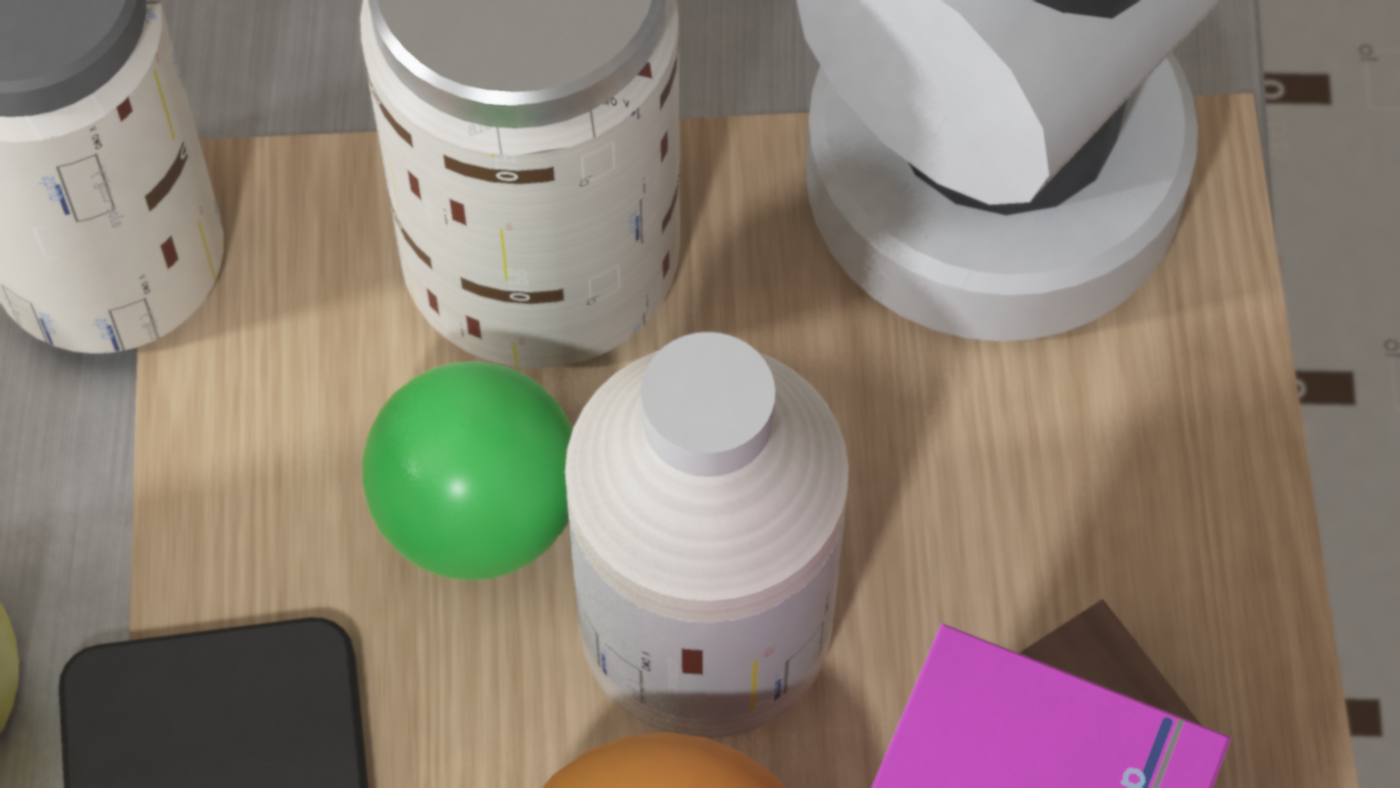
**Question:** Tell me the distance between the camera and the bottle at (706, 535).
**Answer:** Approximately 713 mm

**Question:** The ball at (469, 470) is how far from the camera?
**Answer:** Approximately 779 mm

**Question:** distance pixel (254, 712) and the ball at (469, 470)
**Answer:** Approximately 87 mm

**Question:** What's the camera depth reading for pixel (836, 383)?
**Answer:** Approximately 850 mm

**Question:** Please estimate how far the bottle at (706, 535) lies from pixel (567, 521).
**Answer:** Approximately 98 mm

